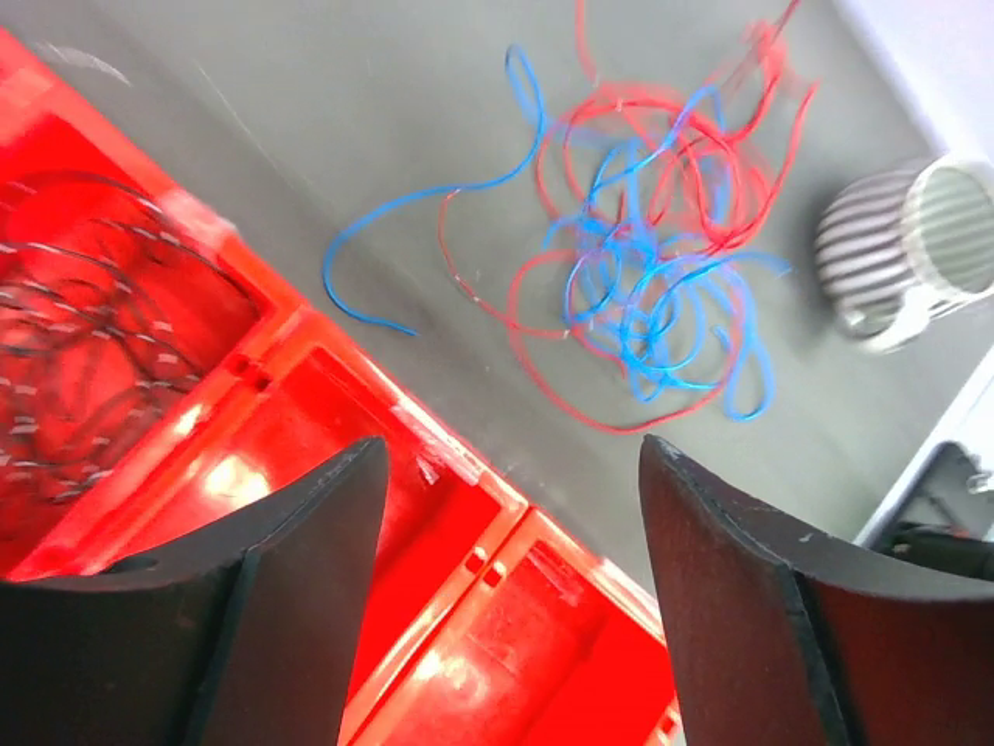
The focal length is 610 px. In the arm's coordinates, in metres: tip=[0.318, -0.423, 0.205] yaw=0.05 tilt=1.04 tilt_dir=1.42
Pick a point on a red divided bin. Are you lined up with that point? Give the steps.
Red divided bin: at (547, 656)
Going straight down, the gripper lands at: (431, 453)
Gap right in the picture ≈ 0.082 m
Gap up in the picture ≈ -0.112 m
Picture right, in the arm's axes = (cos(yaw), sin(yaw)) = (cos(0.05), sin(0.05)) = (0.999, 0.050)
Picture up, in the arm's axes = (-sin(yaw), cos(yaw)) = (-0.050, 0.999)
Move = gap right * picture right + gap up * picture up = 0.082 * (0.999, 0.050) + (-0.112) * (-0.050, 0.999) = (0.088, -0.108) m
Goal = tip + move = (0.318, -0.423) + (0.088, -0.108) = (0.406, -0.531) m
Distance to move = sqrt(0.088^2 + (-0.108)^2) = 0.139 m
Lined up (within 0.02 m)? 0.139 >= 0.02, so no
